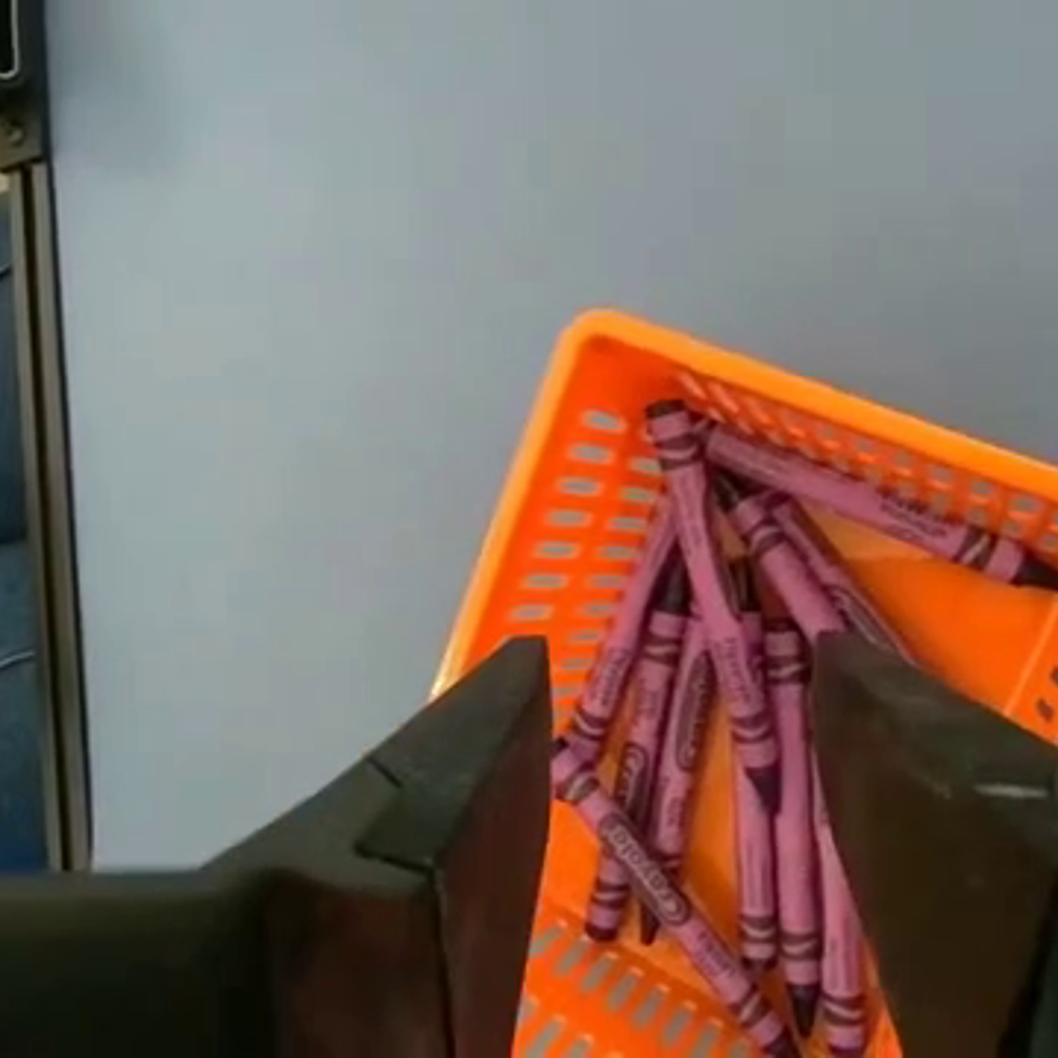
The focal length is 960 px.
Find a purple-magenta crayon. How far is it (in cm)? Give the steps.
Position in the image: (677, 439)
Edges: (667, 399), (775, 799)
Span in the image = sqrt((775 - 667)^2 + (799 - 399)^2) = 414 px
True span: about 8.9 cm
Distance = focal length * true span / span in the image = 960 * 8.9 / 414 = 20.6 cm
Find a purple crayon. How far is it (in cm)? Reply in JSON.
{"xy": [750, 456], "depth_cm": 19.8}
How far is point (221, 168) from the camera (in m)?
0.286
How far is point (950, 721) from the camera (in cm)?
8.0
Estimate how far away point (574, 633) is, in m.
0.217
